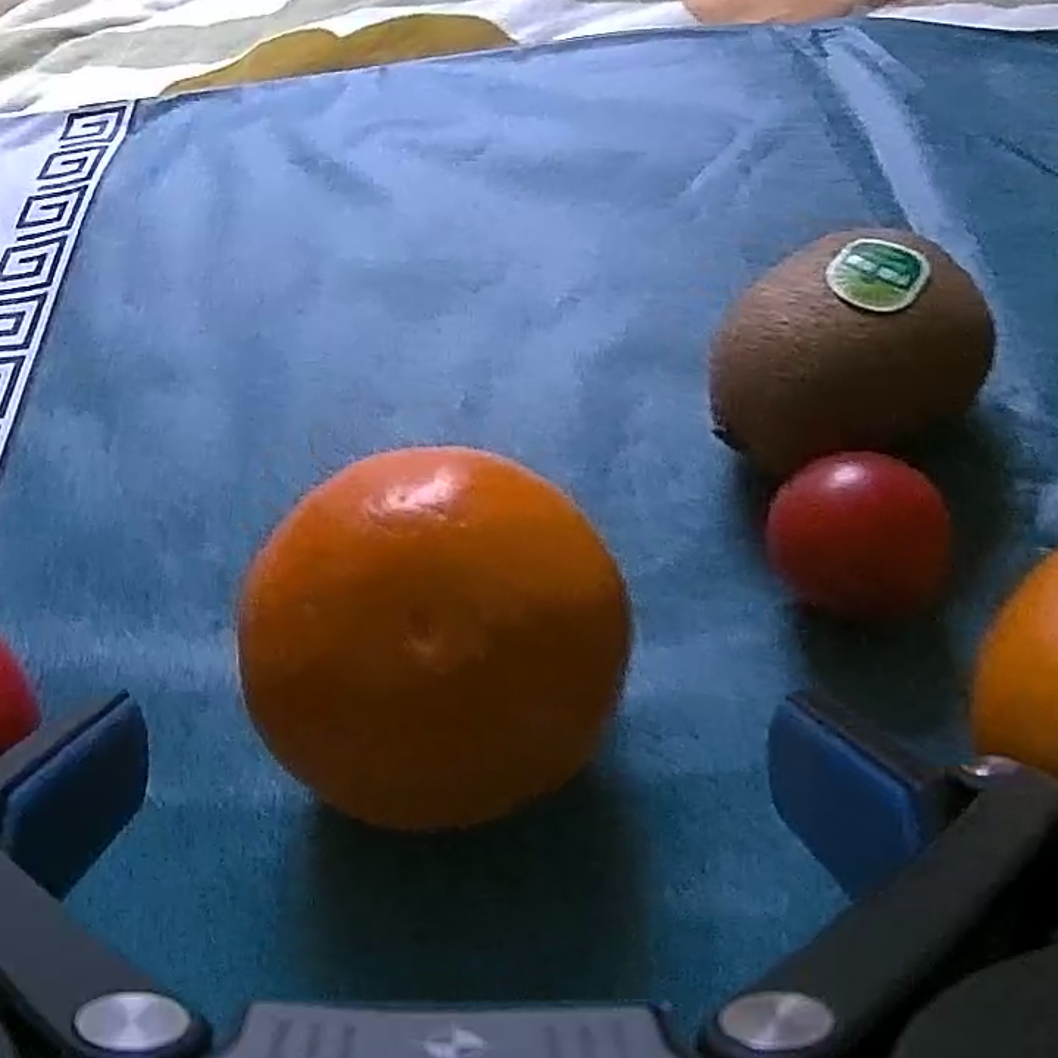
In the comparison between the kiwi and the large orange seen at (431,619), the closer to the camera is the large orange.
